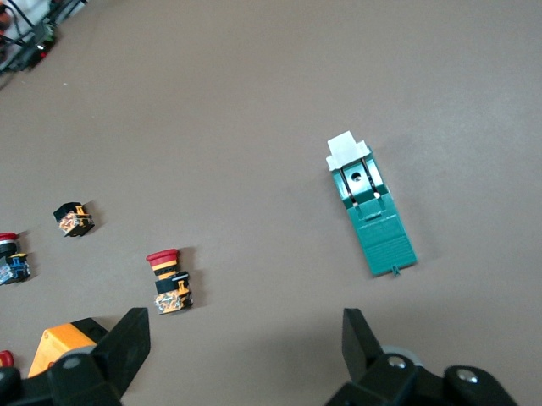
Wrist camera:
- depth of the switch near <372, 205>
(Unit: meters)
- Roughly 0.311 meters.
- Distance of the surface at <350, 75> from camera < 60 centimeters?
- yes
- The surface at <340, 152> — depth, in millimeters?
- The camera is 301 millimeters from the surface at <340, 152>.
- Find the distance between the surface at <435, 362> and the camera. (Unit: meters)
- 0.311 meters.
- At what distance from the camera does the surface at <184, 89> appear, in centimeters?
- Approximately 44.1 centimeters.
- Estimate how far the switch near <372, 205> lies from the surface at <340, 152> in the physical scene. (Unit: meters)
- Around 0.060 meters.
